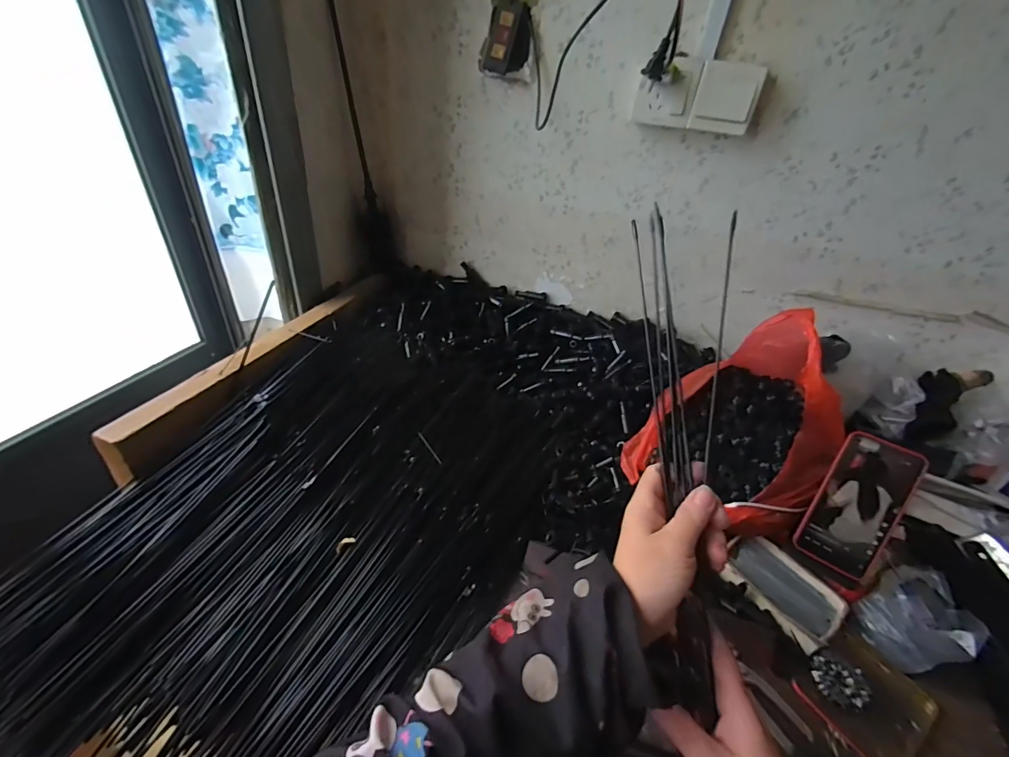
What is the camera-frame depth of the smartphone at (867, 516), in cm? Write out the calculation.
Edge pixels: (890, 442), (827, 568)
Real span parallel to the image plane ≈ 16.8 cm
Span in the image = √((890 - 827)² + (568 - 442)²) = 141 px
Focal length ≈ 420 px
Distance = focal length · real span / span in the image = 420 · 16.8 / 141 = 50.0 cm
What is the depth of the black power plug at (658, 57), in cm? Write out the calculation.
Edge pixels: (669, 37), (642, 75)
Real span parallel to the image plane ≈ 5.7 cm
Span in the image = √((669 - 642)² + (75 - 37)²) = 47 px
Distance = focal length · real span / span in the image = 420 · 5.7 / 47 = 50.9 cm
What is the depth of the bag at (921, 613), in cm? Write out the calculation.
Edge pixels: (888, 569), (966, 662)
Real span parallel to the image plane ≈ 14.1 cm
Span in the image = √((966 - 888)² + (662 - 569)²) = 121 px
Distance = focal length · real span / span in the image = 420 · 14.1 / 121 = 48.9 cm
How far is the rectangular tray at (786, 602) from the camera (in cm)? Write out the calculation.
Edge pixels: (735, 545), (835, 634)
Real span parallel to the image plane ≈ 16.3 cm
Span in the image = √((835 - 735)² + (634 - 545)²) = 134 px
Distance = focal length · real span / span in the image = 420 · 16.3 / 134 = 51.1 cm
